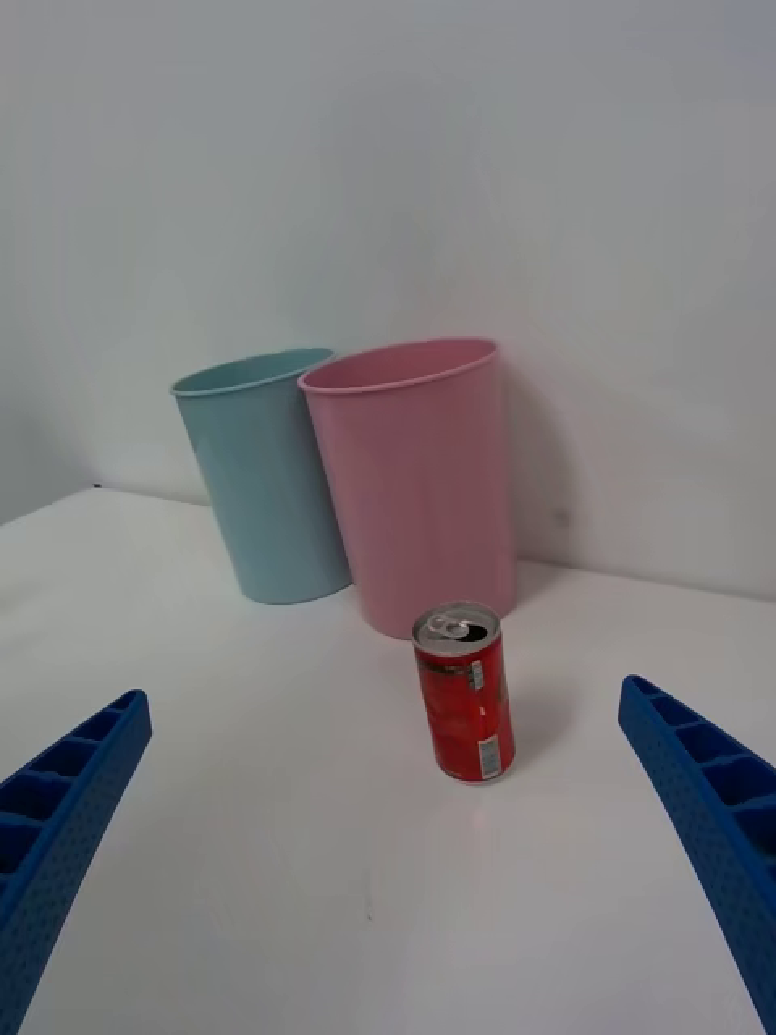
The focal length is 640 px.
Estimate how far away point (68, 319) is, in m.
0.950
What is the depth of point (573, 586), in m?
0.578
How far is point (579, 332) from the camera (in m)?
0.508
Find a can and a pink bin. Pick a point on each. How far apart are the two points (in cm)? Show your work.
Can: at (463, 694), depth ≈ 36.1 cm
Pink bin: at (416, 487), depth ≈ 48.3 cm
Difference in the image plane ≈ 12.6 cm
Depth difference = 48.3 - 36.1 = 12.2 cm
Straight-line distance = sqrt(difference in the image plane^2 + depth difference^2) = sqrt(12.6^2 + 12.2^2) = 17.5 cm
